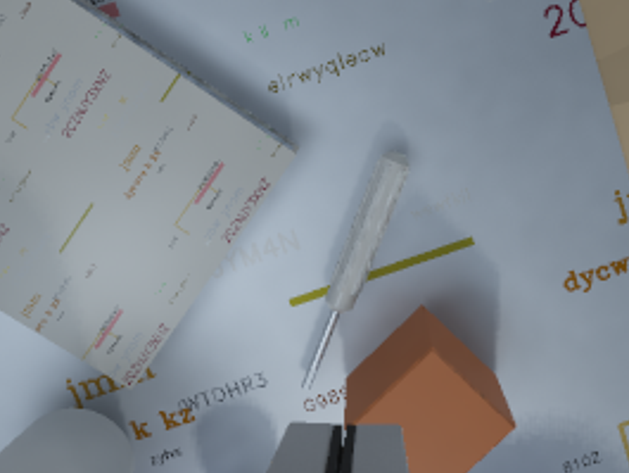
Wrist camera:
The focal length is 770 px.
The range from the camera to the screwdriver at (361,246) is 311 millimetres.
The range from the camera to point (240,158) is 298 millimetres.
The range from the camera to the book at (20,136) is 300 millimetres.
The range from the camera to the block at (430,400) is 291 millimetres.
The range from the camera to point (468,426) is 293 millimetres.
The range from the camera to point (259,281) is 331 millimetres.
